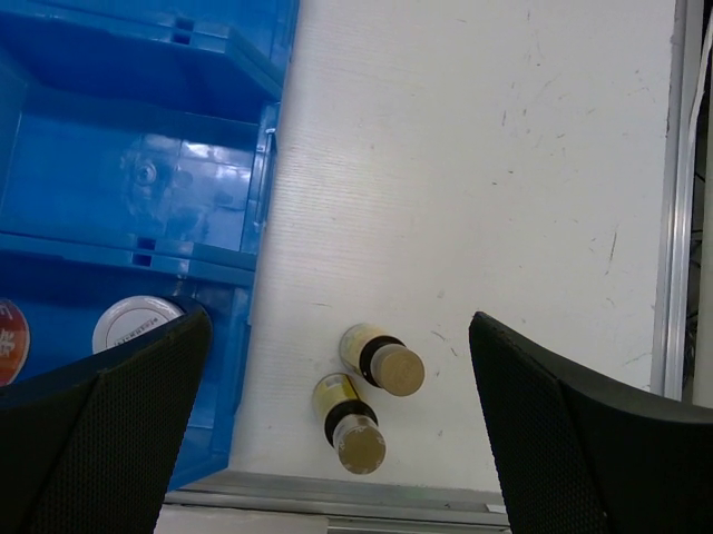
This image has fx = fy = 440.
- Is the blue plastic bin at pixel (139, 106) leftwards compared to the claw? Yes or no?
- yes
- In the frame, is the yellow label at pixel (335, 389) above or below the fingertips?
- below
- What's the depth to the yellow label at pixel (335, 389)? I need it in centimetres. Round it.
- about 33 centimetres
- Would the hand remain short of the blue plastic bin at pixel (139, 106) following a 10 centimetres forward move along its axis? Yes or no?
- yes
